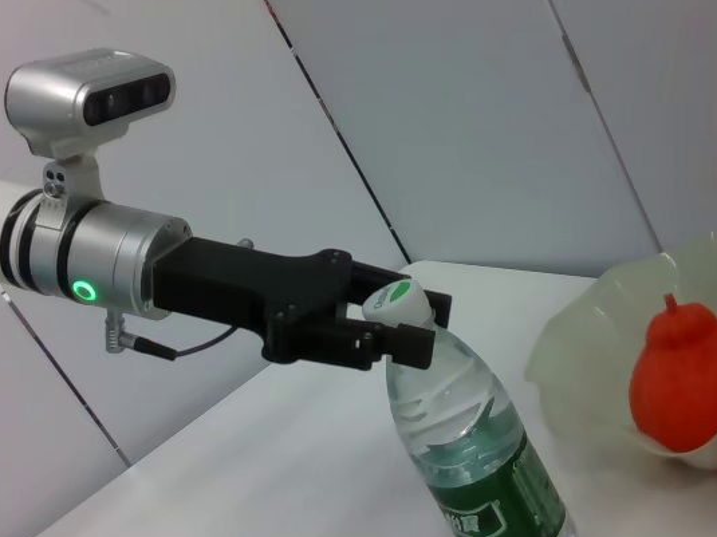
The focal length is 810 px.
From the look of it, the point at (x=203, y=142) is 90 centimetres from the camera.
From the look of it, the point at (x=467, y=375) is 40 centimetres from the camera.
From the look of it, the point at (x=590, y=514) is 46 centimetres from the camera.
From the look of it, the point at (x=110, y=394) is 88 centimetres from the camera.
From the look of it, the point at (x=359, y=24) is 80 centimetres from the camera.
From the look of it, the point at (x=216, y=71) is 90 centimetres from the camera.
